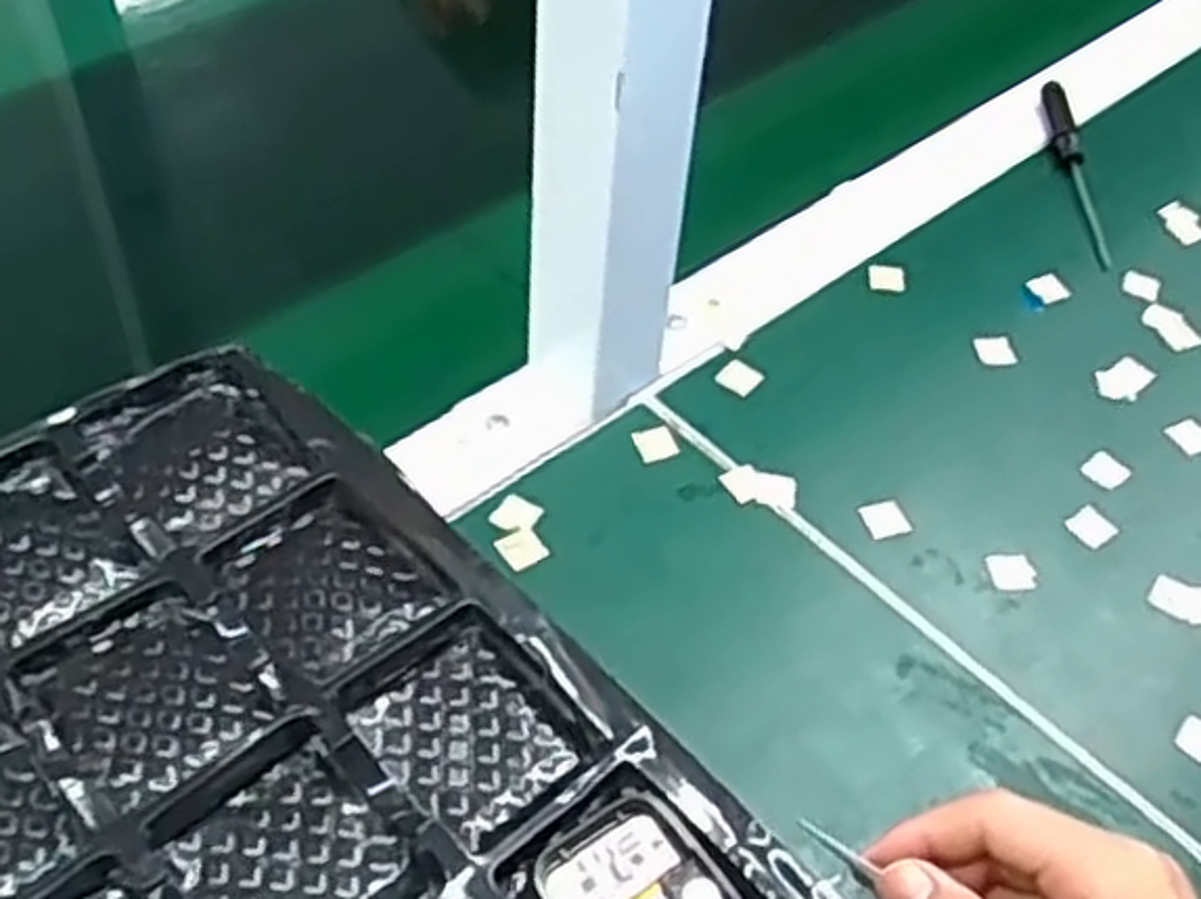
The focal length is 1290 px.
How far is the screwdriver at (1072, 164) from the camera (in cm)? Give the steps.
Edge pixels: (1053, 80), (1102, 270)
True size across the line of sight ≈ 10.1 cm
Size in pixels = sqrt((1102 - 1053)^2 + (270 - 80)^2) = 196 px
Distance = focal length * true size / size in pixels = 1290 * 10.1 / 196 = 66.5 cm
